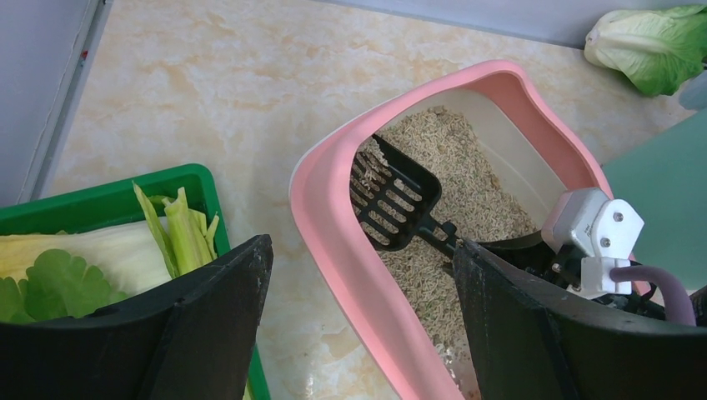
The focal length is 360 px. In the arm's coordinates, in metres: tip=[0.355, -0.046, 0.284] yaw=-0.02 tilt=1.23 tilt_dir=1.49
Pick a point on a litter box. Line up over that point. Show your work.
Litter box: at (544, 162)
Where the gripper would land: (318, 301)
Offset right in the image ≈ 0.240 m
Offset up in the image ≈ 0.146 m
Image right, in the arm's axes = (cos(yaw), sin(yaw)) = (cos(-0.02), sin(-0.02)) = (1.000, -0.020)
Image up, in the arm's axes = (-sin(yaw), cos(yaw)) = (0.020, 1.000)
Move = offset right × image right + offset up × image up = 0.240 × (1.000, -0.020) + 0.146 × (0.020, 1.000) = (0.243, 0.141) m
New position = tip + move = (0.355, -0.046) + (0.243, 0.141) = (0.598, 0.095) m
Length of the move = √(0.243² + 0.141²) = 0.281 m
Lined up before moving (within 0.02 m)? 0.281 ≥ 0.02, so no
